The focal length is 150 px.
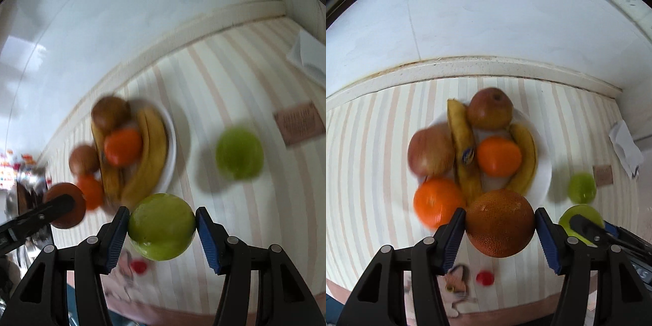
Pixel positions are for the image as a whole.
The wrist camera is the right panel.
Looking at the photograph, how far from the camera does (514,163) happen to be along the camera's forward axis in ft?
0.660

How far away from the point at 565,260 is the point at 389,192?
0.264 meters

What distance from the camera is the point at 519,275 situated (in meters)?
0.220

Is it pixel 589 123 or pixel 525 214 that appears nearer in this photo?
pixel 525 214

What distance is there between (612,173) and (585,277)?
358 mm

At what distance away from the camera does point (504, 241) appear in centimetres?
9.3

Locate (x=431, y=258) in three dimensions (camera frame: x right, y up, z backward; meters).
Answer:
(-0.030, -0.048, -0.063)

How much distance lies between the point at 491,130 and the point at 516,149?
0.044 m

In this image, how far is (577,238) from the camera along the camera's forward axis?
69 millimetres

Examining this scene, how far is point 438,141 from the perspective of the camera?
16.8cm

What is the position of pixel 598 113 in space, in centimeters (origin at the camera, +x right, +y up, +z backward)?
(28.2, 13.5, -31.3)

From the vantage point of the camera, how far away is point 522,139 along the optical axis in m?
0.224

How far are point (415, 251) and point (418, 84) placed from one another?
1.002 ft

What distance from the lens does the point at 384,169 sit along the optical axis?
0.741ft

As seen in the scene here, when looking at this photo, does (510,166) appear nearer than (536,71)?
Yes

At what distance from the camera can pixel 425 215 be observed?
0.154m

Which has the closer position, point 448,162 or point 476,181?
point 448,162
